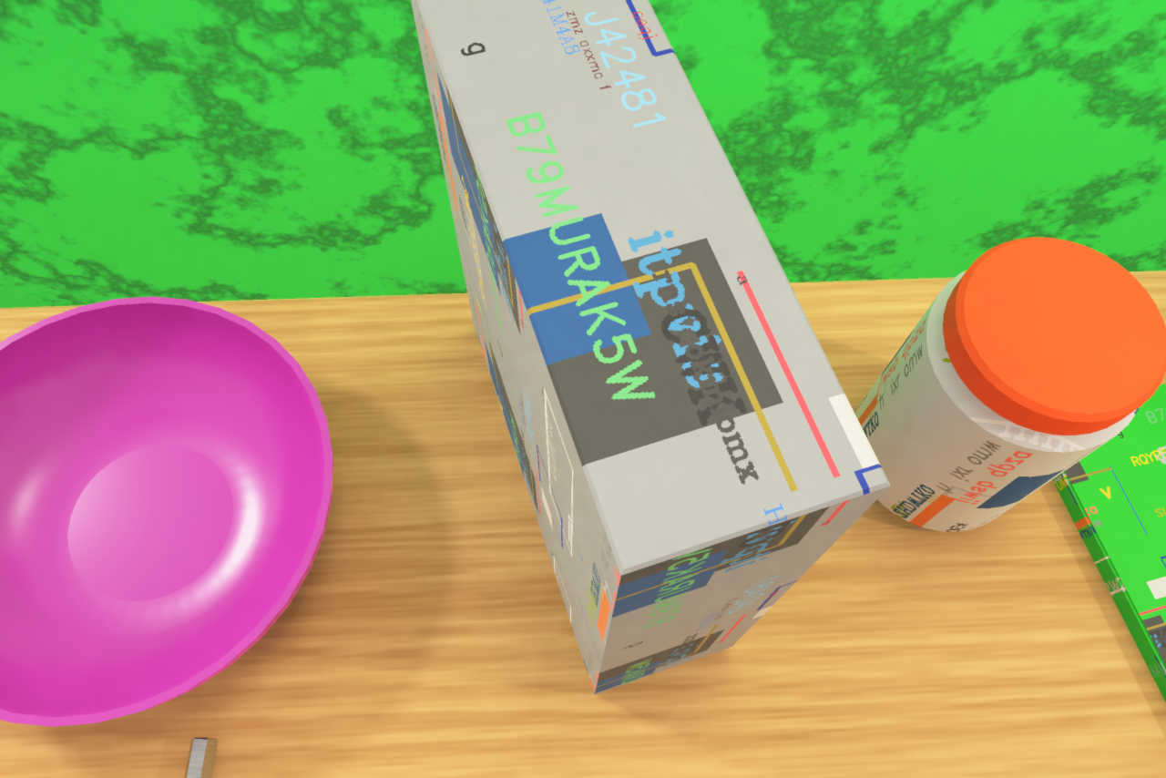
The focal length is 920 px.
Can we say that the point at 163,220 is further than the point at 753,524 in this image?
Yes

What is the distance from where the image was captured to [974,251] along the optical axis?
81.8cm

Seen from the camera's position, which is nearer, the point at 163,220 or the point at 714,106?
the point at 714,106

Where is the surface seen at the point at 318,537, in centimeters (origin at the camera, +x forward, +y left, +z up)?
(33.6, 9.7, -5.4)

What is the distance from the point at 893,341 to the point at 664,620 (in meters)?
0.231

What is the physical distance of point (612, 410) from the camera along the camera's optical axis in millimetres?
190

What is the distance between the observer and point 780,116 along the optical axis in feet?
2.114

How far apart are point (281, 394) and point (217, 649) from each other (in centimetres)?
10.3

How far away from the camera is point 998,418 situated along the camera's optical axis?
11.65 inches

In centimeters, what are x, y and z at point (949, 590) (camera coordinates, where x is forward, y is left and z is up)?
(37.5, -15.0, -8.2)

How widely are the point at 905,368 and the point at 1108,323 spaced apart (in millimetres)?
65

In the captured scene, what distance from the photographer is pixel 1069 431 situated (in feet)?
0.942

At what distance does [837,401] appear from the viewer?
19.1 cm

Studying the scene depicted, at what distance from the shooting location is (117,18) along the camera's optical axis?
54.1 cm

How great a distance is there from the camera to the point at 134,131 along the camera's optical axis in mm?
628

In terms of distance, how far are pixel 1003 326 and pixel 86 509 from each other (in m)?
0.357

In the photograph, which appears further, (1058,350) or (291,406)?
(291,406)

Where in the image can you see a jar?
[1011,381]
